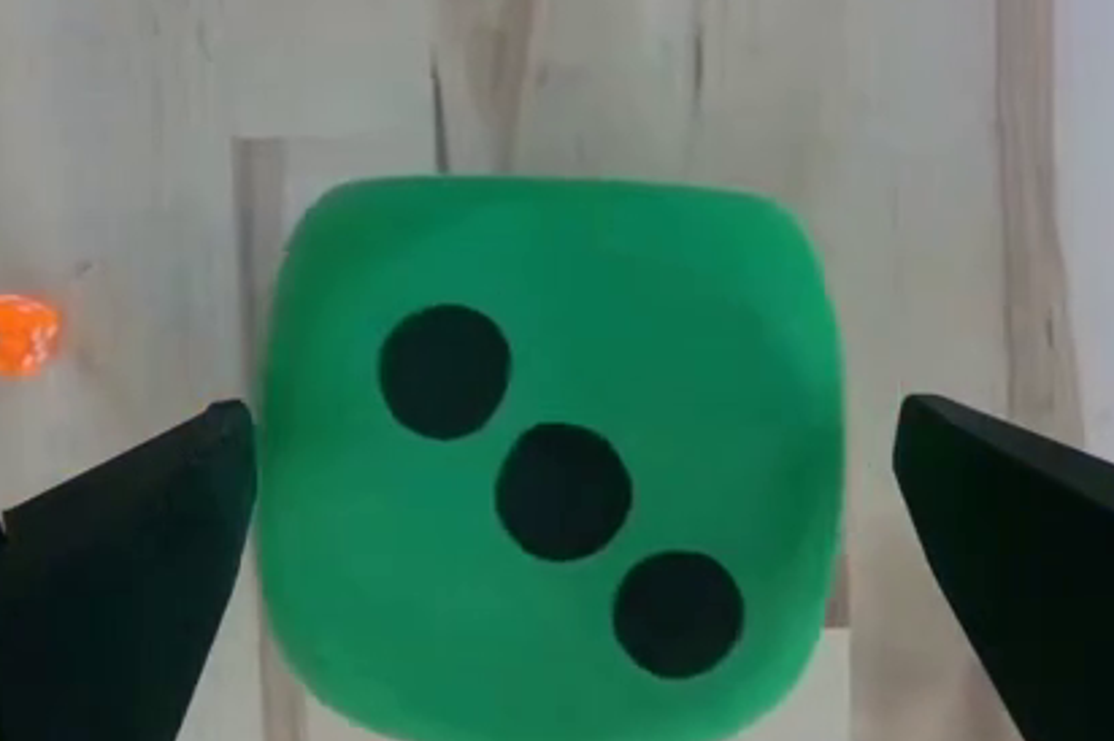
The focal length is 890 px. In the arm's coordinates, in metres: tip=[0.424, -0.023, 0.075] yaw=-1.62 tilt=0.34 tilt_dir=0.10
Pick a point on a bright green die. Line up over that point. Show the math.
Bright green die: at (550, 469)
Where the gripper would land: (603, 450)
Gap right in the image ≈ -0.007 m
Gap up in the image ≈ -0.002 m
Image right, in the arm's axes = (cos(yaw), sin(yaw)) = (cos(-1.62), sin(-1.62)) = (-0.049, -0.999)
Image up, in the arm's axes = (-sin(yaw), cos(yaw)) = (0.999, -0.049)
Move = gap right · image right + gap up · image up = -0.007 · (-0.049, -0.999) + (-0.002) · (0.999, -0.049) = (-0.002, 0.007) m
Goal = tip + move = (0.424, -0.023) + (-0.002, 0.007) = (0.422, -0.016) m
Length of the move = √((-0.002)² + 0.007²) = 0.007 m
Lined up already (within 0.02 m)? 0.007 < 0.02, so yes
